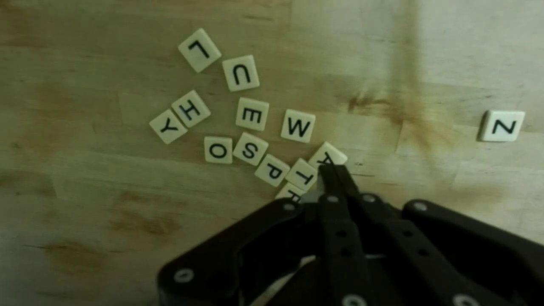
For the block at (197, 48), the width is 2cm.
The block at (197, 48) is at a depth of 18cm.
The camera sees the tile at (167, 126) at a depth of 20cm.
